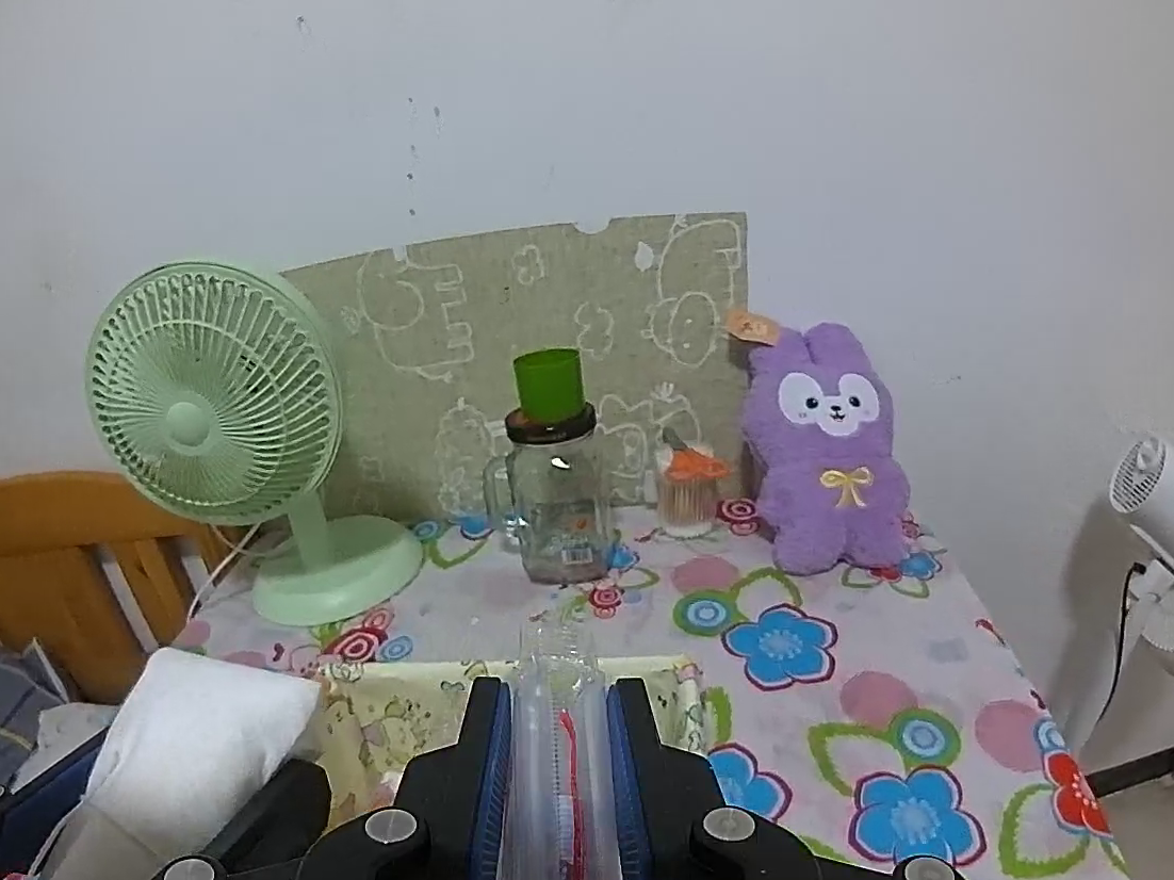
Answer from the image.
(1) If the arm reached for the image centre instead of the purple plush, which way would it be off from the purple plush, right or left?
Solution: Left.
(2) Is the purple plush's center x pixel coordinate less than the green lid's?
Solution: No.
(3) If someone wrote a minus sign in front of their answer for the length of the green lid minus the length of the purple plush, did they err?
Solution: No.
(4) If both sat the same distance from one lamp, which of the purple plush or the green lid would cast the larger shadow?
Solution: The purple plush.
